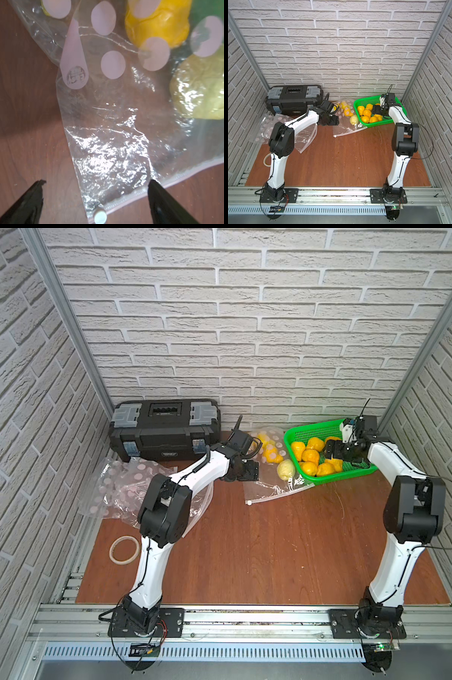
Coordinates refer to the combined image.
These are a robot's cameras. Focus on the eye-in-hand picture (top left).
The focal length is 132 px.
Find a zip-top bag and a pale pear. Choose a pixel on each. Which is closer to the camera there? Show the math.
Zip-top bag: at (110, 131), depth ≈ 16.6 cm
Pale pear: at (210, 86), depth ≈ 12.7 cm
Depths: 12.7 < 16.6
Closer: pale pear
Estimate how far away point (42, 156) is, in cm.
14.8
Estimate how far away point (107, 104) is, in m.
0.163
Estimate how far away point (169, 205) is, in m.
0.067
